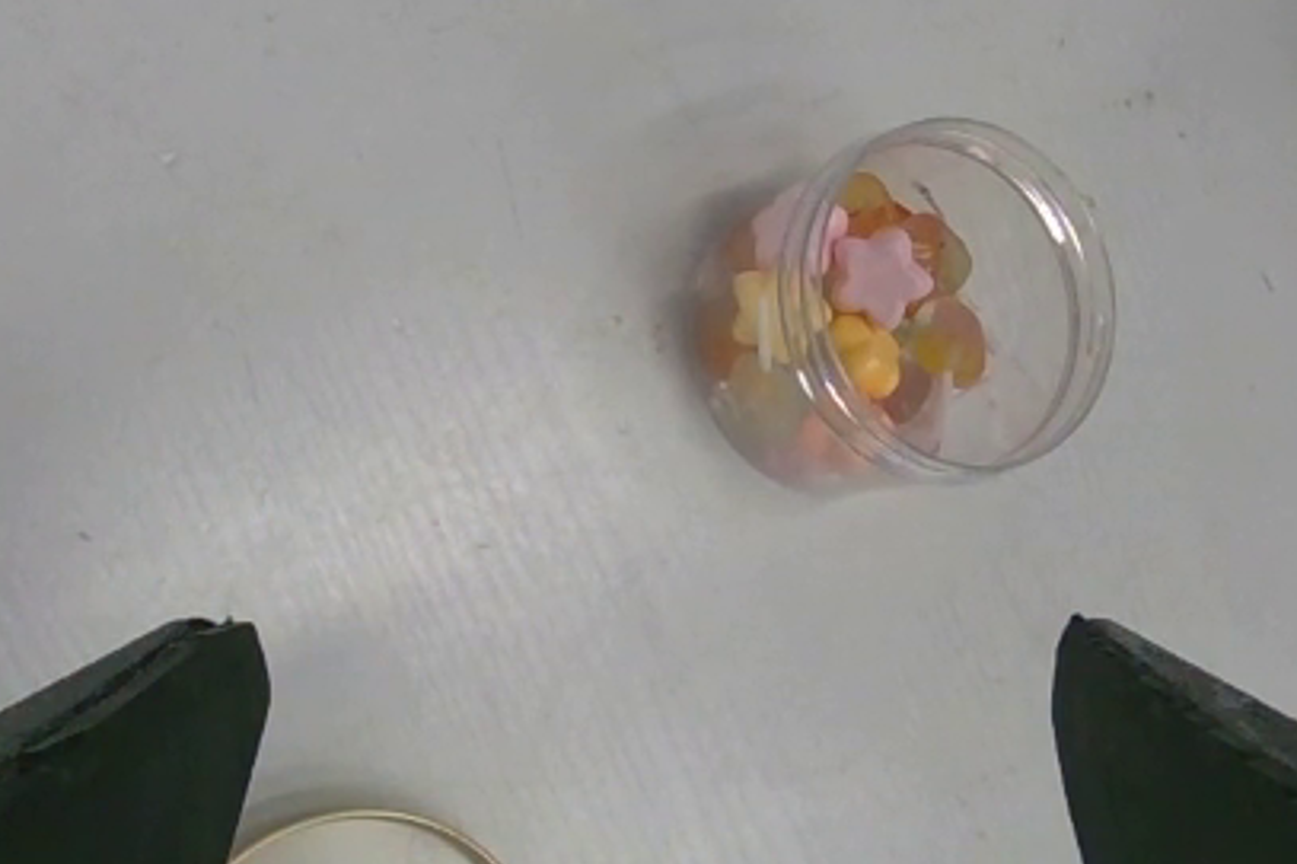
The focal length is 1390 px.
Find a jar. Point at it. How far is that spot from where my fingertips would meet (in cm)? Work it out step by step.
Where the fingertips would meet: pixel (650, 656), depth ≈ 14.9 cm
Jar: pixel (900, 301), depth ≈ 32.1 cm
Ahead = object depth - fingertip depth = 32.1 - 14.9 = 17.2 cm
Right of the fingertips ≈ 5.6 cm
Down from the fingertips ≈ -6.1 cm
Total distance = sqrt(ahead^2 + right^2 + down^2) = sqrt(17.2^2 + 5.6^2 + (-6.1)^2) = 19.1 cm
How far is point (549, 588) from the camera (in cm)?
32.2
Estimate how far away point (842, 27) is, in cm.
36.8
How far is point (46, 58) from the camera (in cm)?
28.6
